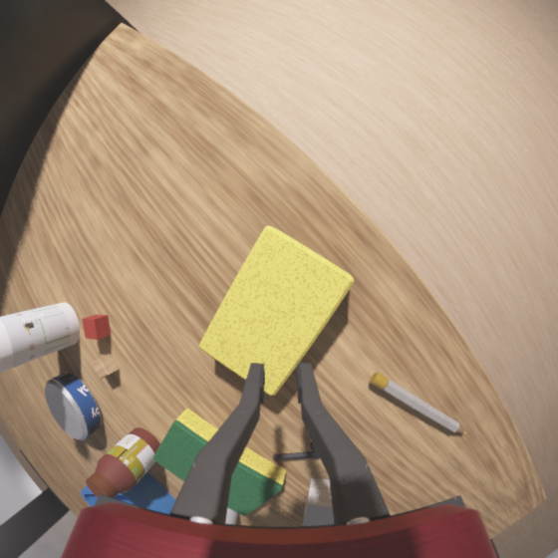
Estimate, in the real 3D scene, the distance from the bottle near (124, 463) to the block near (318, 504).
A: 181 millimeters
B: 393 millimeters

A

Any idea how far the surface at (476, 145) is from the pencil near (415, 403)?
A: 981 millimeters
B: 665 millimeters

A

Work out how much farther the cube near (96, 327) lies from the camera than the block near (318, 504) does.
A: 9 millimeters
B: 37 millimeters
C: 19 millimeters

B

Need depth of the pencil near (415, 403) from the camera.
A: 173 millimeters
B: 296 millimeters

A

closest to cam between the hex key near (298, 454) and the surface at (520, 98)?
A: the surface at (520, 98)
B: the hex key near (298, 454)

B

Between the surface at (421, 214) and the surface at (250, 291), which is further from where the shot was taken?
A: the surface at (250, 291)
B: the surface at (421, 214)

B

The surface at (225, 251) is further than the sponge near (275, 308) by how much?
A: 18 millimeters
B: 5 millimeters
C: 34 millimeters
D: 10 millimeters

C

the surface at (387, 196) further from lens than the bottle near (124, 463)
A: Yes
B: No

A

